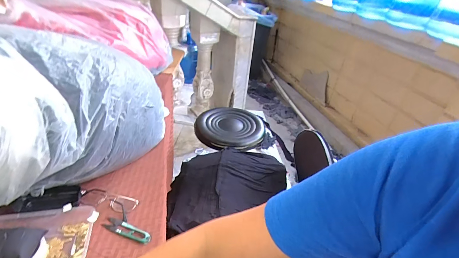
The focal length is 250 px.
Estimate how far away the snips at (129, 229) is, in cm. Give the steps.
Opposite edges: (102, 224), (147, 243)
Real size: about 9.4 cm
Size in pixels = sqrt((147 - 102)^2 + (243 - 224)^2) = 49 px
Distance = focal length * real size / size in pixels = 250 * 9.4 / 49 = 48.0 cm
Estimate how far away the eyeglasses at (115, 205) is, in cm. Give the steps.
Opposite edges: (81, 191), (134, 209)
Real size: about 11.6 cm
Size in pixels = sqrt((134 - 81)^2 + (209 - 191)^2) = 56 px
Distance = focal length * real size / size in pixels = 250 * 11.6 / 56 = 51.8 cm
